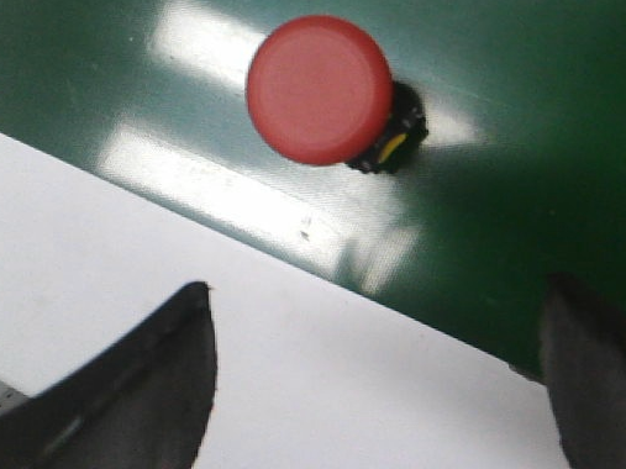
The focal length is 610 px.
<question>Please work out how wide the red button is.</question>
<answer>3.5 centimetres</answer>
